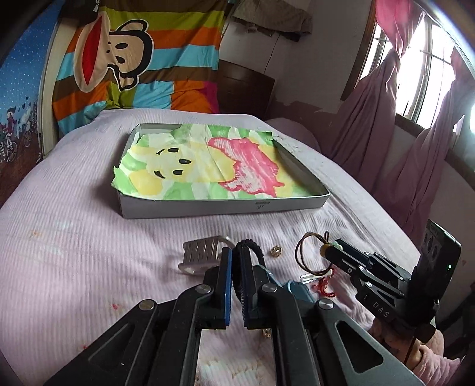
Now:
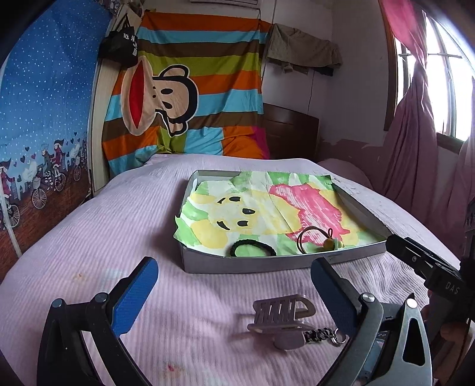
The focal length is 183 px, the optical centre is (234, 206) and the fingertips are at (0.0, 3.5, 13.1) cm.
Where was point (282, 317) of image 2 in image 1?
[206, 256]
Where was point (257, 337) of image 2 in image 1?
[189, 277]
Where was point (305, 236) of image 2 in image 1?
[237, 185]
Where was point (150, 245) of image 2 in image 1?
[93, 196]
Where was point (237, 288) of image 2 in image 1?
[170, 231]
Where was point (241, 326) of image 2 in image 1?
[173, 266]
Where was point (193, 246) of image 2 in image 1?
[130, 193]
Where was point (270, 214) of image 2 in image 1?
[205, 164]
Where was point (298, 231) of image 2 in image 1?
[231, 180]
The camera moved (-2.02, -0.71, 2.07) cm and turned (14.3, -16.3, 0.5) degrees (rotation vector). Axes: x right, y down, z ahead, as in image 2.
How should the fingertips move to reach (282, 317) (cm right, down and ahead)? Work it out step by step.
In image 1: (206, 256)
Lens distortion: too large to triangulate
Depth by eye ≈ 12.8 cm
Right of the camera ≈ 4.0 cm
Down from the camera ≈ 9.2 cm
From the fingertips = (right, down, depth) − fingertips = (4.0, 9.2, 12.8) − (0.0, 3.5, 13.1) = (4.0, 5.7, -0.3) cm
Would the fingertips close on that exact spot? no
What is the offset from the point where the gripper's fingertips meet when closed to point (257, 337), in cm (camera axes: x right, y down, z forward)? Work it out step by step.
In image 1: (189, 277)
Lens distortion: too large to triangulate
Depth by eye ≈ 14.6 cm
Right of the camera ≈ 2.3 cm
Down from the camera ≈ 12.9 cm
From the fingertips = (right, down, depth) − fingertips = (2.3, 12.9, 14.6) − (0.0, 3.5, 13.1) = (2.3, 9.4, 1.5) cm
Would the fingertips close on that exact spot? no
